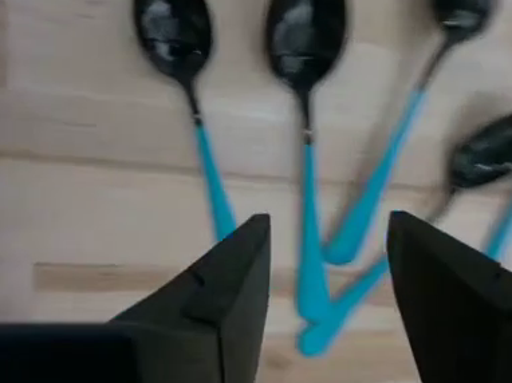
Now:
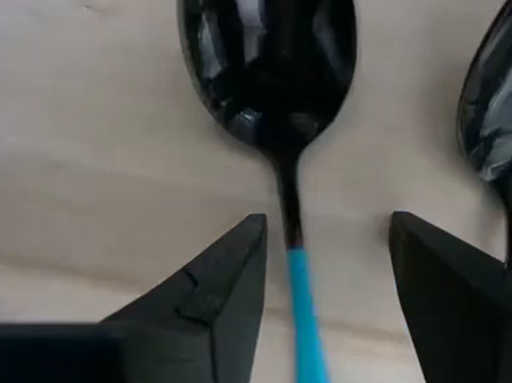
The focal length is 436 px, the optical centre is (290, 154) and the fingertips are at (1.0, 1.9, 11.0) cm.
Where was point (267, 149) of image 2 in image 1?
[177, 75]
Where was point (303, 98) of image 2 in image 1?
[191, 48]
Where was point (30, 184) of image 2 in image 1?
[58, 111]
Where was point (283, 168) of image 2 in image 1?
[186, 88]
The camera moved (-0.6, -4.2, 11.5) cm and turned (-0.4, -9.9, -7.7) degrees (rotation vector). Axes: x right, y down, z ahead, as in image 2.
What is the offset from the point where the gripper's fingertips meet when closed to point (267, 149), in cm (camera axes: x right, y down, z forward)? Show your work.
In image 1: (177, 75)
Lens distortion: small
With the camera's turn undone = (177, 75) rotated by (0.4, 9.9, 7.7) degrees = (266, 65)
Shift in y = 65 - 149 = -84 px
Pixels from centre = 65 - 154 = -89 px
Depth = (focal length × move down - pixels from centre × move ahead) / shift = (436 × (-4.2) - (-89) × 11.5) / (-84) = (-1831.2 - (-1023.5)) / (-84) = -807.7 / (-84) = 9.6 cm
Right of the camera = (x - centre x) × depth / focal length = (267 - 290) × 9.6 / 436 = -0.5 cm
Down from the camera = (y - centre y) × depth / focal length = (149 - 154) × 9.6 / 436 = -0.1 cm
From the fingertips = (right, down, depth) - fingertips = (-0.5, -0.1, 9.6) - (1.0, 1.9, 11.0) = (-1.5, -2.0, -1.4) cm
Would closing now pinch that exact spot? no
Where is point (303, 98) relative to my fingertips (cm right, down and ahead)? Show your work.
In image 1: (191, 48)
Lens distortion: small
With the camera's turn undone = (191, 48) rotated by (0.4, 9.9, 7.7) degrees = (283, 40)
Shift in y = 40 - 98 = -58 px
Pixels from centre = 40 - 154 = -114 px
Depth = (focal length × move down - pixels from centre × move ahead) / shift = (436 × (-4.2) - (-114) × 11.5) / (-58) = (-1831.2 - (-1311)) / (-58) = -520.2 / (-58) = 9.0 cm
Right of the camera = (x - centre x) × depth / focal length = (303 - 290) × 9.0 / 436 = 0.3 cm
Down from the camera = (y - centre y) × depth / focal length = (98 - 154) × 9.0 / 436 = -1.2 cm
From the fingertips = (right, down, depth) - fingertips = (0.3, -1.2, 9.0) - (1.0, 1.9, 11.0) = (-0.7, -3.1, -2.0) cm
Would closing now pinch that exact spot? no
